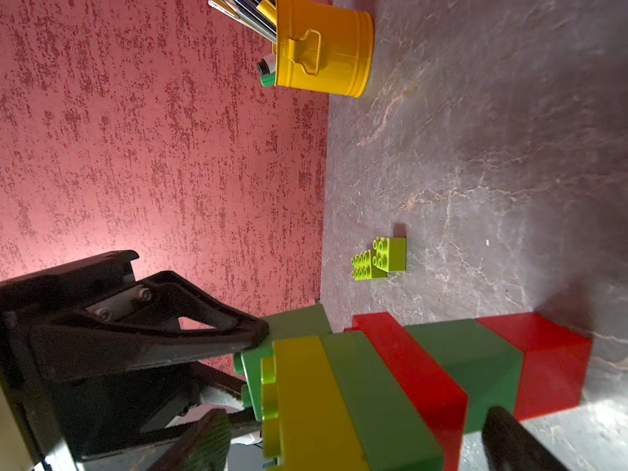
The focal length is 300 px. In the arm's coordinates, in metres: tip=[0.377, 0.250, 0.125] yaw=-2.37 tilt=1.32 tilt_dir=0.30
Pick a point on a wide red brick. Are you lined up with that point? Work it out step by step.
Wide red brick: at (410, 367)
Going straight down, the gripper lands at: (609, 389)
Error right in the image ≈ -0.005 m
Error up in the image ≈ 0.015 m
Image right, in the arm's axes = (cos(yaw), sin(yaw)) = (cos(-2.37), sin(-2.37)) = (-0.717, -0.697)
Image up, in the arm's axes = (-sin(yaw), cos(yaw)) = (0.697, -0.717)
Move = error right × image right + error up × image up = -0.005 × (-0.717, -0.697) + 0.015 × (0.697, -0.717) = (0.014, -0.007) m
New position = tip + move = (0.377, 0.250) + (0.014, -0.007) = (0.391, 0.243) m
Distance to move = √(0.014² + (-0.007)²) = 0.016 m
Lined up (within 0.02 m)? 0.016 < 0.02, so yes
